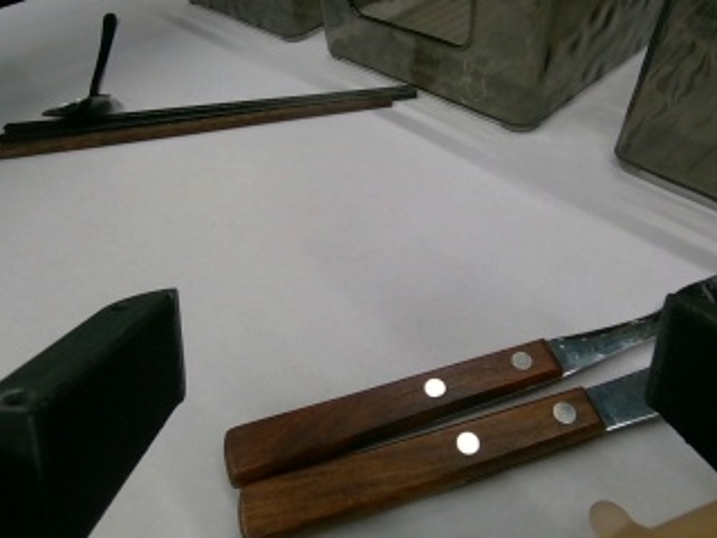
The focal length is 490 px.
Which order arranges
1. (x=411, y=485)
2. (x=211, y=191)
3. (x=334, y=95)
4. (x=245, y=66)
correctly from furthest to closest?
(x=245, y=66) → (x=334, y=95) → (x=211, y=191) → (x=411, y=485)

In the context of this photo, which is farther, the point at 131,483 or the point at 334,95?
the point at 334,95

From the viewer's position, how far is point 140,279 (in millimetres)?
195

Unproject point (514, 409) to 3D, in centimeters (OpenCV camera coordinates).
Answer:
(4.2, 3.8, 13.0)

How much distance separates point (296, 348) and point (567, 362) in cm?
8.5

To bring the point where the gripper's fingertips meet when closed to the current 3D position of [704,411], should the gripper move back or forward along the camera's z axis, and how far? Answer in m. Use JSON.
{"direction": "back", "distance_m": 0.036}

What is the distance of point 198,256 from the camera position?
0.199 metres

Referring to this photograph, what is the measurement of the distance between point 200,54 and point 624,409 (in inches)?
12.79

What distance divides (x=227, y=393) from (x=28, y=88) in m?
0.300

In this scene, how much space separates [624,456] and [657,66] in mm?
134

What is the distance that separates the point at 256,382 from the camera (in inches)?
6.18

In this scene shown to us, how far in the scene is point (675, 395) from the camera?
0.271 ft

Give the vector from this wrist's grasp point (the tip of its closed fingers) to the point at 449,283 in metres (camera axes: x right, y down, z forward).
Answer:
(0.022, -0.001, 0.061)

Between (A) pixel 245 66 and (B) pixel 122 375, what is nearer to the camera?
(B) pixel 122 375

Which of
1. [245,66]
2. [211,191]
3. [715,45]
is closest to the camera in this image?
[715,45]

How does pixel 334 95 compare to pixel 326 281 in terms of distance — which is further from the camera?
pixel 334 95

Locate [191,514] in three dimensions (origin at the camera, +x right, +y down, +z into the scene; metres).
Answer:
(-0.045, 0.067, 0.132)

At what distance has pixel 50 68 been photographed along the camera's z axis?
0.349m

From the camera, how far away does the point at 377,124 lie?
9.63 inches

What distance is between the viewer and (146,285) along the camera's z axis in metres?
0.193

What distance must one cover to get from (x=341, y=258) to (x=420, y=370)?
2.23 inches

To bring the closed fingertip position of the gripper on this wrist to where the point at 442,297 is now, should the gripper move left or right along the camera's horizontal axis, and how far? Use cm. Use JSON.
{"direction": "right", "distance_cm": 1.9}

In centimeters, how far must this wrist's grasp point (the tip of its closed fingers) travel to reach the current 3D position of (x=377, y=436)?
4.5

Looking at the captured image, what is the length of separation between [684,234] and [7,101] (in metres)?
0.390

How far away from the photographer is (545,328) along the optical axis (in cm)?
15.6

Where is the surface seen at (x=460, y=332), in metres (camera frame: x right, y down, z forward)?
(0.033, 0.021, 0.159)

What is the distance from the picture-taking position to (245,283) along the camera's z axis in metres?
0.186
